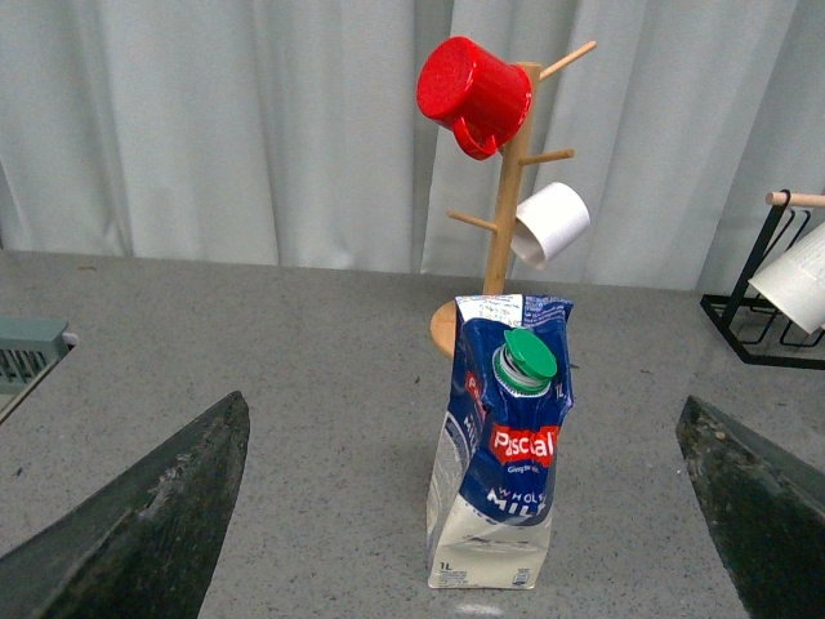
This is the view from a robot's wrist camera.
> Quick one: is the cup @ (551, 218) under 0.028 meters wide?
No.
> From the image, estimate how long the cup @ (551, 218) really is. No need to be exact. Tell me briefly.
0.09 meters.
